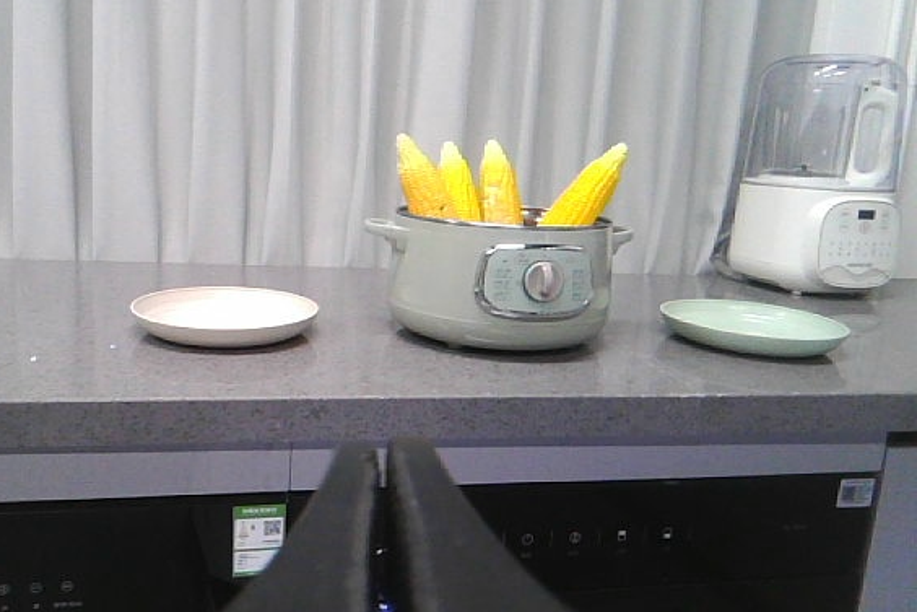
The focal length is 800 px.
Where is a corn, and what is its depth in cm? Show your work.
Position in the image: (582, 202)
Endpoints: (576, 179), (605, 205)
Apparent size = sqrt((605 - 576)^2 + (205 - 179)^2) = 39 px
Actual size: about 4.2 cm
Distance from the camera = focal length * actual size / apparent size = 800 * 4.2 / 39 = 86.2 cm
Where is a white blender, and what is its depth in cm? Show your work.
Position in the image: (817, 215)
Endpoints: (811, 291), (823, 55)
Apparent size = sqrt((823 - 811)^2 + (291 - 55)^2) = 236 px
Actual size: about 36.7 cm
Distance from the camera = focal length * actual size / apparent size = 800 * 36.7 / 236 = 124.4 cm
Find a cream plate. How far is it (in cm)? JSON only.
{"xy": [766, 337], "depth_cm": 84.6}
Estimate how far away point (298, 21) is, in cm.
119.4
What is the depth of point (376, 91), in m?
1.235
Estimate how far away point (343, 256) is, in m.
1.297
